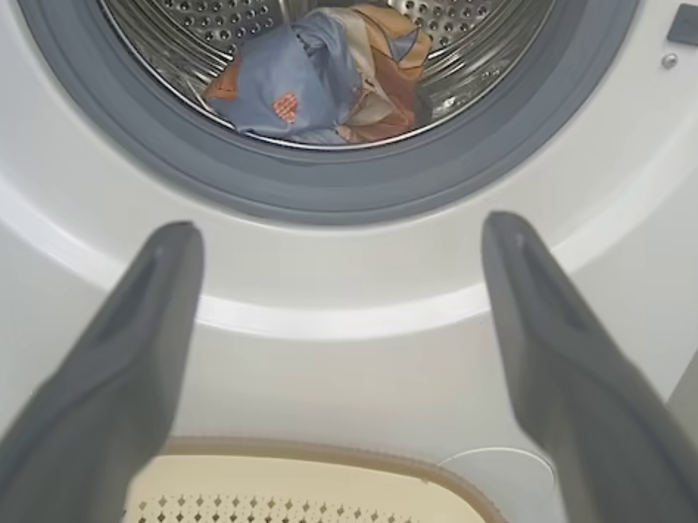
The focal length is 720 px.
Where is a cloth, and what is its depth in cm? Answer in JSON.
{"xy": [312, 84], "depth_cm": 51.7}
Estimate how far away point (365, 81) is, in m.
0.529
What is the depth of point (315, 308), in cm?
47.9
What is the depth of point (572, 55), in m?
0.403
